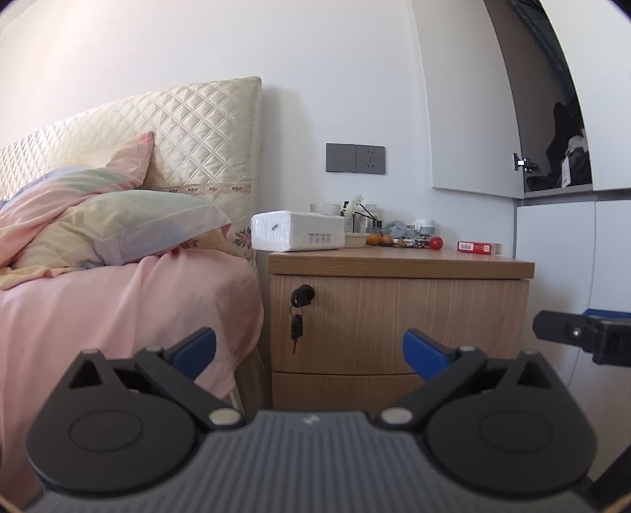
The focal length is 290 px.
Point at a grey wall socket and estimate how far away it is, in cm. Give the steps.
Pixel: (355, 158)
Edges: (325, 157), (386, 160)
Apparent span = √((386 - 325)² + (160 - 157)²) = 61 px
Actual span ≈ 17.6 cm
Depth = focal length × actual span / apparent span = 290 × 17.6 / 61 = 83.7 cm
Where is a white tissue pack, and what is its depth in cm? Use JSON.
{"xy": [296, 231], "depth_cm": 41.6}
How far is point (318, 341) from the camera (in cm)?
39.2
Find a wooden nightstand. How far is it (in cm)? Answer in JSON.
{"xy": [398, 315], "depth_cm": 38.2}
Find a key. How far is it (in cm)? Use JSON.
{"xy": [296, 327], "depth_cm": 36.1}
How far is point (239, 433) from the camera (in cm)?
5.4
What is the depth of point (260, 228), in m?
0.45
